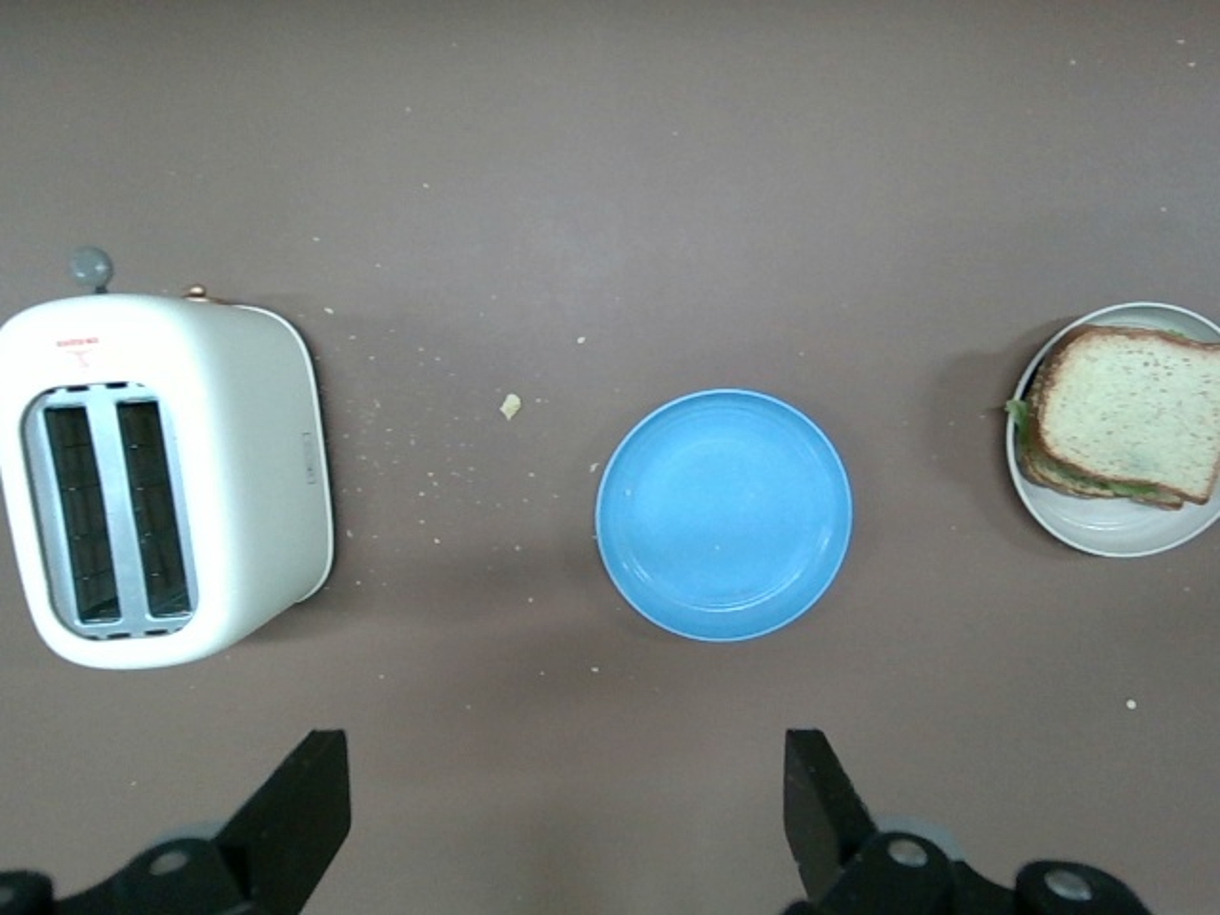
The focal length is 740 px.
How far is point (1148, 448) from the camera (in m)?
0.539
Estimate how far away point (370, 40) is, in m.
0.548
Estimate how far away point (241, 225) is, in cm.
56.3
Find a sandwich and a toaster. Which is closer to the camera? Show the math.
Sandwich: pixel (1116, 418), depth ≈ 53.6 cm
Toaster: pixel (166, 487), depth ≈ 45.3 cm
Comparison: 45.3 < 53.6
Closer to the camera: toaster
